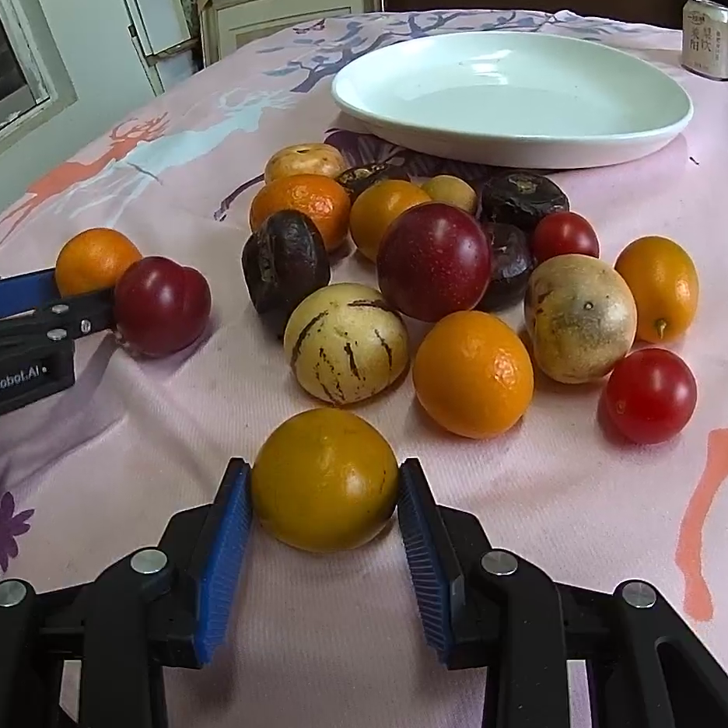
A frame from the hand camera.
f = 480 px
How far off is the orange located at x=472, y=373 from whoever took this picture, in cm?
around 12.6 centimetres
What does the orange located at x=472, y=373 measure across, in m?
around 0.036 metres
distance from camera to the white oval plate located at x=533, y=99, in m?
around 0.296 metres
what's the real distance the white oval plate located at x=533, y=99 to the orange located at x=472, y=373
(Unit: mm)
around 280 millimetres
